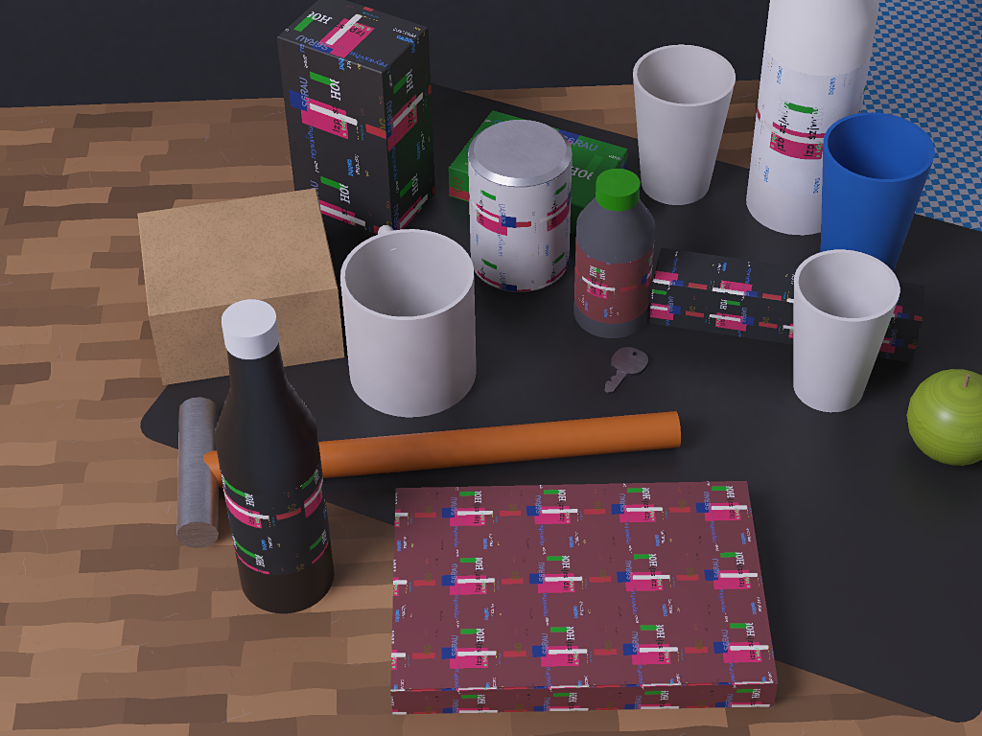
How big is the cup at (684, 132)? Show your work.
Physical size ≈ 12.2 cm
Edge pixels: (684, 45), (684, 204)
Apparent size = 204 − 45 = 159 px
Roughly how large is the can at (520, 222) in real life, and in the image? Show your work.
Physical size ≈ 12.6 cm
Edge pixels: (520, 120), (520, 291)
Apparent size = 291 − 120 = 171 px
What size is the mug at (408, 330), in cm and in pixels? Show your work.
Physical size ≈ 12.9 cm
Edge pixels: (406, 229), (410, 416)
Apparent size = √((410 − 406)² + (416 − 229)²) = 187 px
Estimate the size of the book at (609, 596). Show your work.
Physical size ≈ 22.8 cm
Edge pixels: (393, 601), (763, 593)
Apparent size = √((763 − 393)² + (601 − 593)²) = 370 px
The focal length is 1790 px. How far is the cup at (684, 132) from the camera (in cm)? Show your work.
Distance = focal length × physical size ÷ apparent size = 1790 × 12.2 ÷ 159 = 137.3 cm
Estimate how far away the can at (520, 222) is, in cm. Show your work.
Distance = focal length × physical size ÷ apparent size = 1790 × 12.6 ÷ 171 = 131.9 cm
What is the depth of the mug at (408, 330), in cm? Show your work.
Distance = focal length × physical size ÷ apparent size = 1790 × 12.9 ÷ 187 = 123.5 cm
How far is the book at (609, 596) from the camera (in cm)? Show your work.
Distance = focal length × physical size ÷ apparent size = 1790 × 22.8 ÷ 370 = 110.3 cm
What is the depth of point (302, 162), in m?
1.37
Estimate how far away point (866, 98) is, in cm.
247.3
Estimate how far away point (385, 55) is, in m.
1.27
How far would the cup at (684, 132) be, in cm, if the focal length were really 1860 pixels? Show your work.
Distance = focal length × physical size ÷ apparent size = 1860 × 12.2 ÷ 159 = 142.7 cm
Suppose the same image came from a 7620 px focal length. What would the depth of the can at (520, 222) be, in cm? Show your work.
Distance = focal length × physical size ÷ apparent size = 7620 × 12.6 ÷ 171 = 561.5 cm
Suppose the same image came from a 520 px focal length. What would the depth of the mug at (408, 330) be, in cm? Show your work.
Distance = focal length × physical size ÷ apparent size = 520 × 12.9 ÷ 187 = 35.9 cm
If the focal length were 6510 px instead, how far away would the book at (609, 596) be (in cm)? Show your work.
Distance = focal length × physical size ÷ apparent size = 6510 × 22.8 ÷ 370 = 401.2 cm
